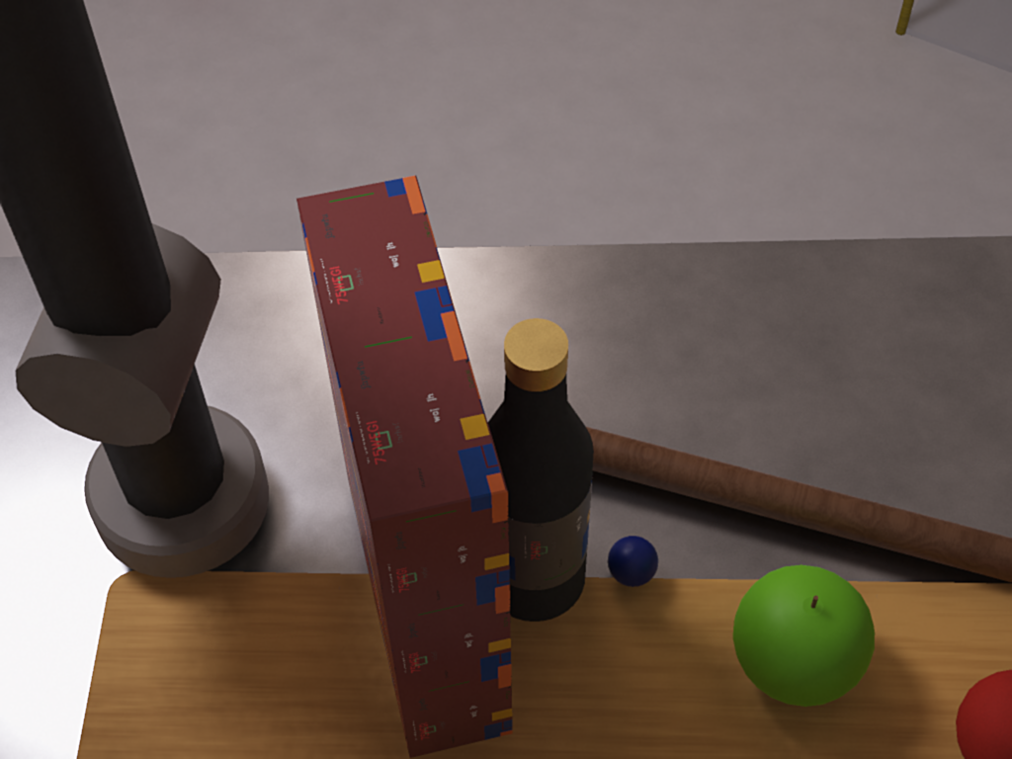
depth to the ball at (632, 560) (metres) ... 0.886
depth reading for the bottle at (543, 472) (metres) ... 0.772
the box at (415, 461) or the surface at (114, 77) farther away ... surface at (114, 77)
